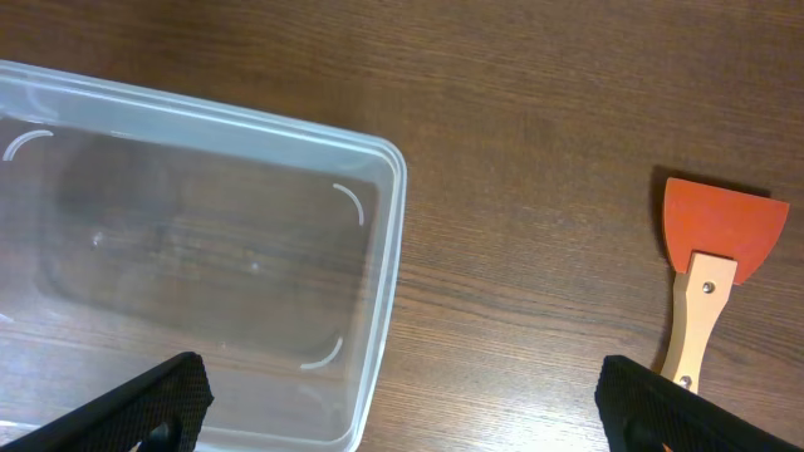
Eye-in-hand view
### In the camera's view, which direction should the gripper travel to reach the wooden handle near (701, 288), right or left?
right

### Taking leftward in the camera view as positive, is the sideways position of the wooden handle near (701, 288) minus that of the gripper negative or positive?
negative

